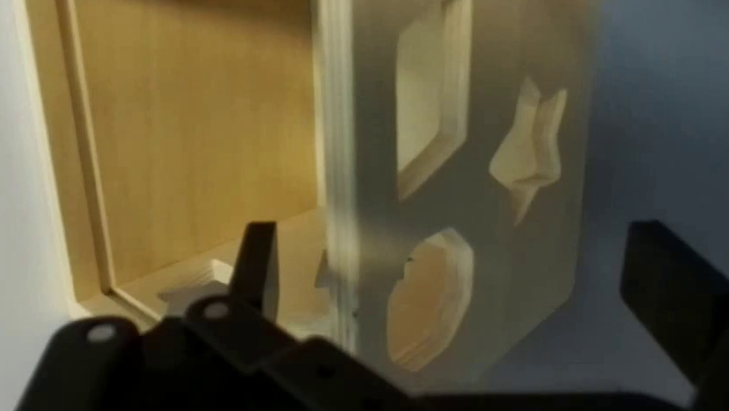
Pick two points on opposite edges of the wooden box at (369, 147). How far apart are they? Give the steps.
True span ≈ 18.9 cm
Opposite edges: (39, 136), (584, 155)
Span in pixels = √((584 − 39)² + (155 − 136)²) = 545 px
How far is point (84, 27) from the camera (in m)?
0.224
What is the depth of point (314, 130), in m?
0.318
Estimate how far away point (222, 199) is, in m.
0.284
